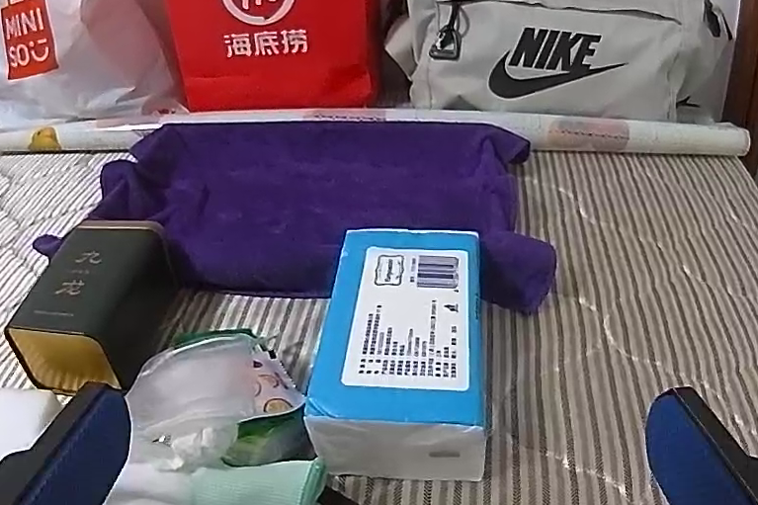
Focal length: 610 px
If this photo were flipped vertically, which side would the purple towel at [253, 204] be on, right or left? Left
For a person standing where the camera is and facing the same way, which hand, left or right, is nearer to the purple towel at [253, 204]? Left
